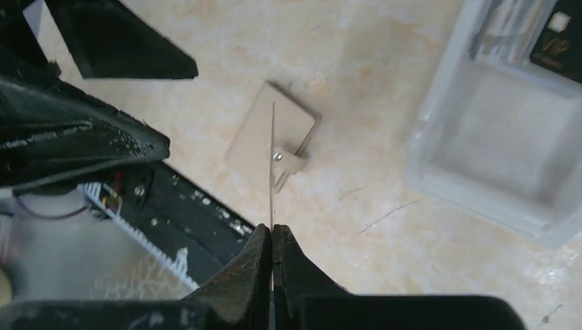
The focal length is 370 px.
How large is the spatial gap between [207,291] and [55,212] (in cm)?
71.1

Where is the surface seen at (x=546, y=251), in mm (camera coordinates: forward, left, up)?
(295, -209, -70)

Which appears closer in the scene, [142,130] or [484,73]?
[142,130]

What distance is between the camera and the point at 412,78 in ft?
1.105

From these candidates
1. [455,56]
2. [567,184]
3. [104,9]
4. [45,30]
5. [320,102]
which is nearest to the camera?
[104,9]

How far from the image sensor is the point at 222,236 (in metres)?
0.464

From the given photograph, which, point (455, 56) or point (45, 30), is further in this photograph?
point (45, 30)

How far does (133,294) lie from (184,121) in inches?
11.47

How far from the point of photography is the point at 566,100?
28.3 cm

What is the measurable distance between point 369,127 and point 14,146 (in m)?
0.284

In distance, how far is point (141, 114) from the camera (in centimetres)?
52.2

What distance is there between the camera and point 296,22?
38.9cm

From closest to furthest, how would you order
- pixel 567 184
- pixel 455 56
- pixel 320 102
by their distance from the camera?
1. pixel 455 56
2. pixel 567 184
3. pixel 320 102

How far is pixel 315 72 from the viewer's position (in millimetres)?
384

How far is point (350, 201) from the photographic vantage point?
376 mm

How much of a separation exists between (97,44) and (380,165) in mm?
257

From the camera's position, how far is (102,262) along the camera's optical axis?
59.3 centimetres

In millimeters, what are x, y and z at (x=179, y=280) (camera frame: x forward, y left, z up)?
(506, 158, -163)

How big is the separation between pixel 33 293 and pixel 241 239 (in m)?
0.564

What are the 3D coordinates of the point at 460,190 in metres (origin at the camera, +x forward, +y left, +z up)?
(0.289, -0.133, -0.020)

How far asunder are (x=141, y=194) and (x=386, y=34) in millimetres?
392

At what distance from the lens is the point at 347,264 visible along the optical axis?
0.383 m

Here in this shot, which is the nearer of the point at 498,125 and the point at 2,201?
the point at 498,125
